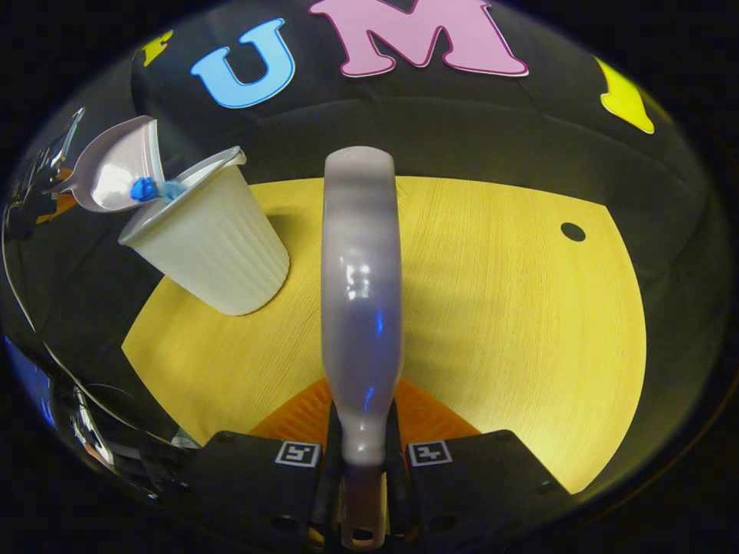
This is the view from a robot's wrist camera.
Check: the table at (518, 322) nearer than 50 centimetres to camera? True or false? True.
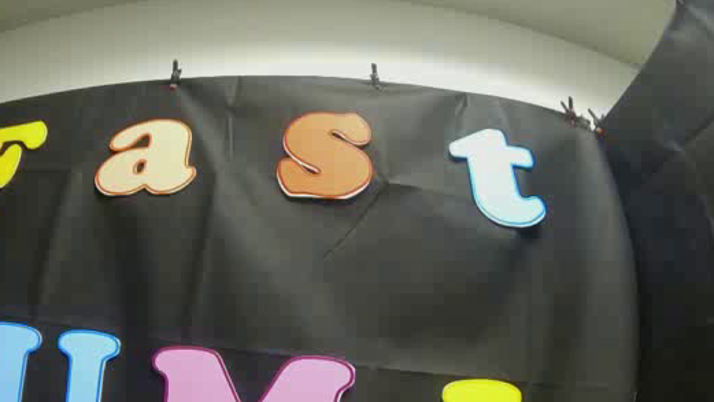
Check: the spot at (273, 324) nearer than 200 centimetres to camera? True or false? True.
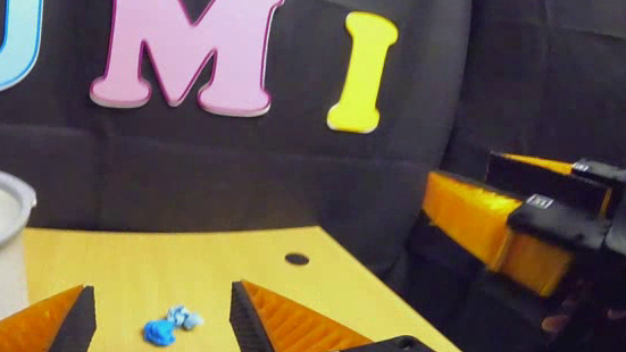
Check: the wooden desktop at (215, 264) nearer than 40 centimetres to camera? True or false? False.
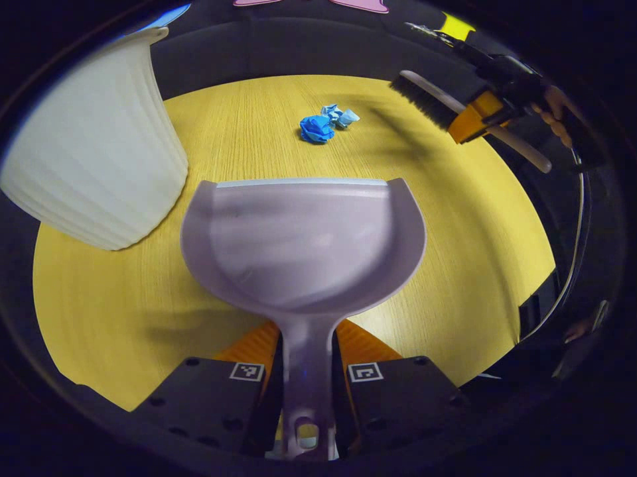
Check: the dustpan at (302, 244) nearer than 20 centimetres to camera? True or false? True.
